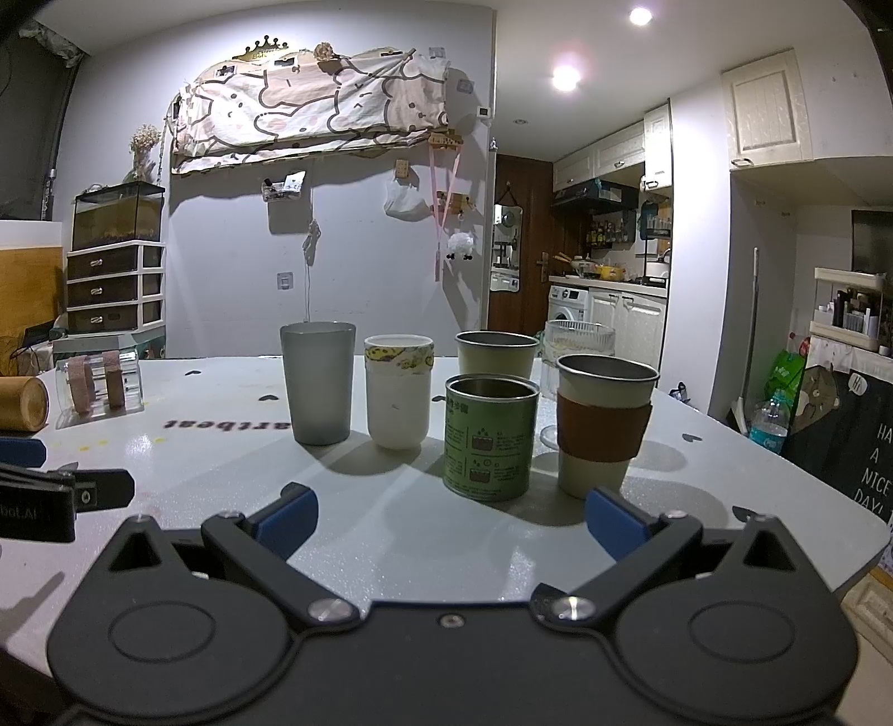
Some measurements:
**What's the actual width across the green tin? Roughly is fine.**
0.07 meters

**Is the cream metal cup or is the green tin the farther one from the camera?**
the cream metal cup

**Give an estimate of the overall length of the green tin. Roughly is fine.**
0.11 meters

